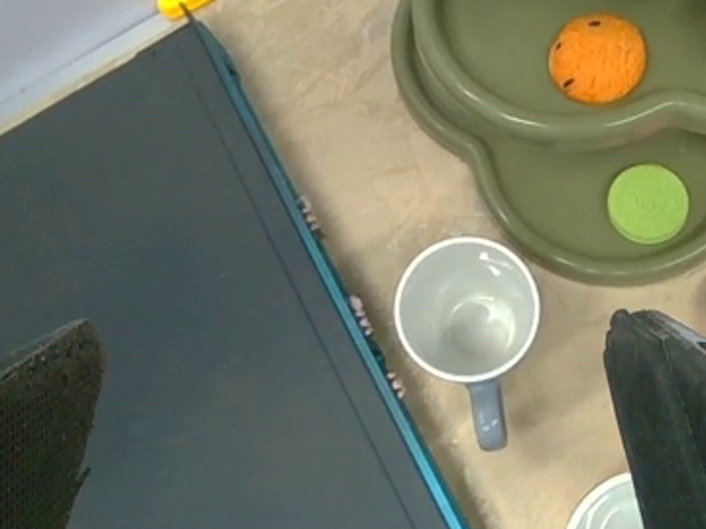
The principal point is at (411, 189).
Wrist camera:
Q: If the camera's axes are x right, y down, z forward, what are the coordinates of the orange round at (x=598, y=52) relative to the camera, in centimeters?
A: (8.1, -5.9, 36.5)
